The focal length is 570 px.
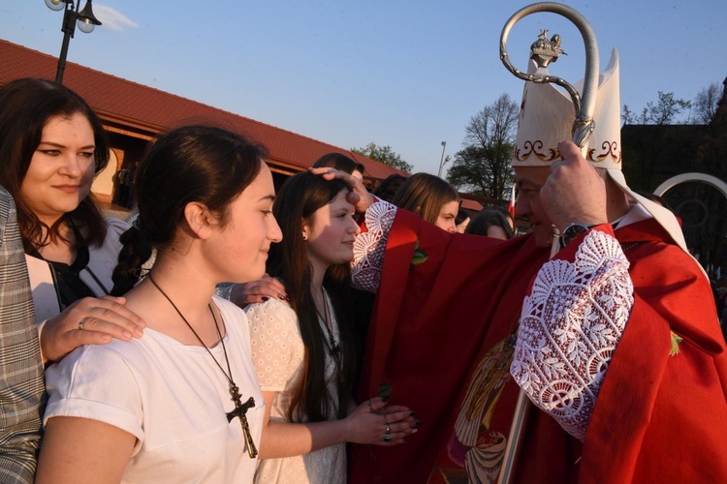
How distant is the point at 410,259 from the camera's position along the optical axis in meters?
2.48

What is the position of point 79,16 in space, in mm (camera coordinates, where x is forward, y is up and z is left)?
(8586, 3369, 4238)

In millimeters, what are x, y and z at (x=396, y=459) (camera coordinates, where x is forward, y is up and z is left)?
(2283, -865, -133)

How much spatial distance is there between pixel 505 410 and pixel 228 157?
3.60 ft

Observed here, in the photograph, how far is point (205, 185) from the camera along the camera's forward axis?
1.54 m

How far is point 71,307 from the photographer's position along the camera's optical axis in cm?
134

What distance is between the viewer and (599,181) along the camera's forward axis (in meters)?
1.63

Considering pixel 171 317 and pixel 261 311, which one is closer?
pixel 171 317

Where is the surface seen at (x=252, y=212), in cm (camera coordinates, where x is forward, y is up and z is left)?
(163, 8, 31)

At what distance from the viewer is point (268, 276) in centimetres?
227

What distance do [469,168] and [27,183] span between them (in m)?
47.1

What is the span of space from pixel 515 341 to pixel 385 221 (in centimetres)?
90

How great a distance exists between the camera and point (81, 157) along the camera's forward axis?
1977 millimetres

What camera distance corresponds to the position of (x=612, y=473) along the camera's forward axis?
1.30m

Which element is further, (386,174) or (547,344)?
(386,174)

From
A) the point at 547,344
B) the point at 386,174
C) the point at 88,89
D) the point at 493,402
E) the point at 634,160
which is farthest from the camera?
the point at 634,160

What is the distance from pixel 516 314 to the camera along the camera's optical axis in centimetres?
202

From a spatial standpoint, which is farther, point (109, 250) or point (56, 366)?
point (109, 250)

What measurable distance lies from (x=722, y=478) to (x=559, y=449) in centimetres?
38

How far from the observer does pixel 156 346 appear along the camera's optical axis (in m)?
1.39

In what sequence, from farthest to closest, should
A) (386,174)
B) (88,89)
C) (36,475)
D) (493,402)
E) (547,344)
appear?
(386,174), (88,89), (493,402), (547,344), (36,475)

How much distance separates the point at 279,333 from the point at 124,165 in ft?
53.4

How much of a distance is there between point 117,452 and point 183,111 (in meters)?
18.6
